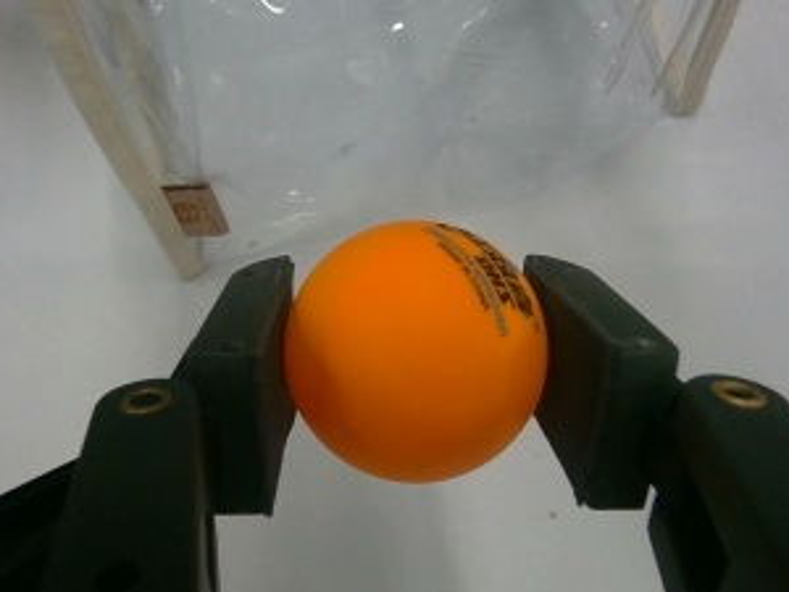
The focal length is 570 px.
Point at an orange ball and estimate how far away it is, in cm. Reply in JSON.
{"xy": [416, 348], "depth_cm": 8.2}
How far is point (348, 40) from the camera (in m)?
0.283
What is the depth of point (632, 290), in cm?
22.8
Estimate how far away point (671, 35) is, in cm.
25.5
